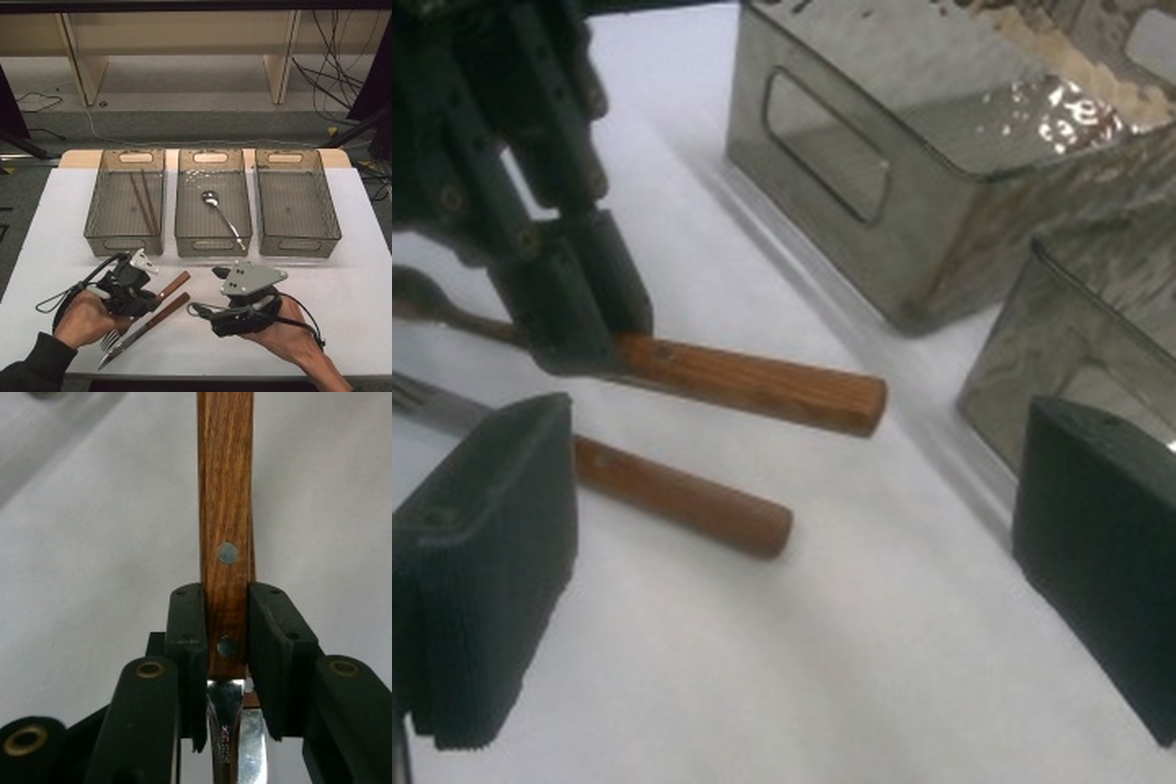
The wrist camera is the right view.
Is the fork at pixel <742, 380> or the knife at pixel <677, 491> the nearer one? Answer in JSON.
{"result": "fork"}
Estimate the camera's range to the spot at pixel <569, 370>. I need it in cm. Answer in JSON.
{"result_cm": 19.6}
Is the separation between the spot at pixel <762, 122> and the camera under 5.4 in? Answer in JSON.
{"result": false}
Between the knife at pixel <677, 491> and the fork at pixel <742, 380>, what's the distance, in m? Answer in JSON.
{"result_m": 0.050}
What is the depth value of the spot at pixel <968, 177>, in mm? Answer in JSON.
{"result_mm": 238}
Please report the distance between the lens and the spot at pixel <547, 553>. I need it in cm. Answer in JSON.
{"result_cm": 8.5}
